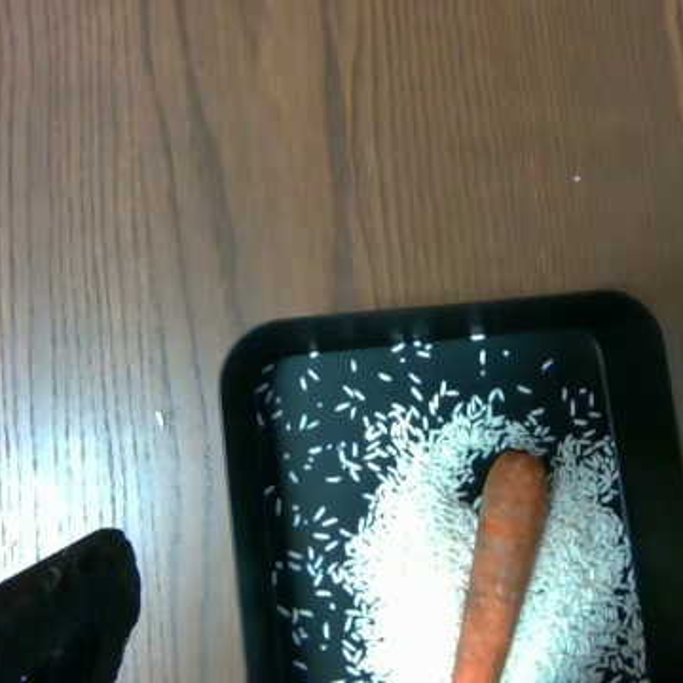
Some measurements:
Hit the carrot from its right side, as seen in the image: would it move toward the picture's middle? yes
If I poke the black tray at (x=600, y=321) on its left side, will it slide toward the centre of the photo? no
